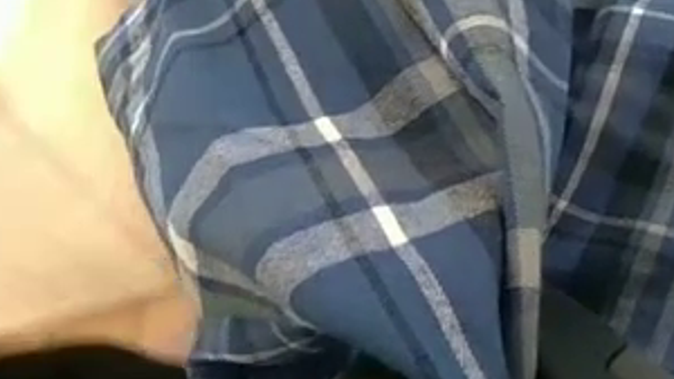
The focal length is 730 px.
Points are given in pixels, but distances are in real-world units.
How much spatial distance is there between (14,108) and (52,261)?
0.115 metres

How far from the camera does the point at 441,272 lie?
0.074 metres

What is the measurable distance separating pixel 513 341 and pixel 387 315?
1.4 cm

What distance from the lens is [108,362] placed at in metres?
0.415

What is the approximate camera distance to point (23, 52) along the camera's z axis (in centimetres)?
39.4

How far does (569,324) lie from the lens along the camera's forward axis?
0.080 metres

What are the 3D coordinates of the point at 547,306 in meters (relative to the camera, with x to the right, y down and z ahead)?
(0.025, 0.014, 0.086)

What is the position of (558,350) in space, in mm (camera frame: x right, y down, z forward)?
(23, 17, 73)

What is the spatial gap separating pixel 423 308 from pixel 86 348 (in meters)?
0.390

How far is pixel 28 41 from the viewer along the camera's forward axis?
0.397 metres

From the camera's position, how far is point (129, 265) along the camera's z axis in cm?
47.4

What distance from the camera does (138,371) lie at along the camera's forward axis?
41.1 cm

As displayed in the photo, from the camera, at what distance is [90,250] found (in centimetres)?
45.3

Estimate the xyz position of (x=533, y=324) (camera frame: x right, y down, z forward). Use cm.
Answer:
(2.1, 1.5, 7.7)

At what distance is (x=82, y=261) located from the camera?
0.459 meters
